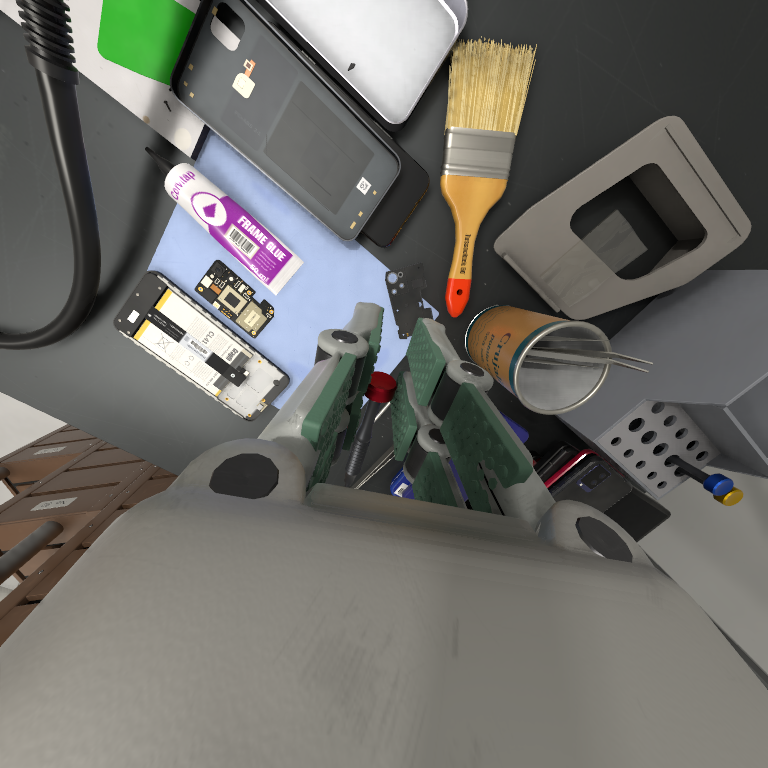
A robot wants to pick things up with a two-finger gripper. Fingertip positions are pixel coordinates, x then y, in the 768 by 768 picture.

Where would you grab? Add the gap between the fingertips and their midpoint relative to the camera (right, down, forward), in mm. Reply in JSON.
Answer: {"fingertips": [[602, 211], [639, 111]], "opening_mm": 69, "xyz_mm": [195, -182, 230]}

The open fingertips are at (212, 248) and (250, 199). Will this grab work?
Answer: Yes

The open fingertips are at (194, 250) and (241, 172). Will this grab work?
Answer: Yes

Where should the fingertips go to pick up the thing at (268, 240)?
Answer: [[216, 256], [257, 201]]

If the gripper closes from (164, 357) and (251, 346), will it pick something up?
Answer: No

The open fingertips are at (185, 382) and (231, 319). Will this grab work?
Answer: Yes

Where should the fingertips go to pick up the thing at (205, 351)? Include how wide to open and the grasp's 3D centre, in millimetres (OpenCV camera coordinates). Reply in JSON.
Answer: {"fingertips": [[185, 382], [234, 321]], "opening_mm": 90, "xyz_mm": [-179, -32, 284]}

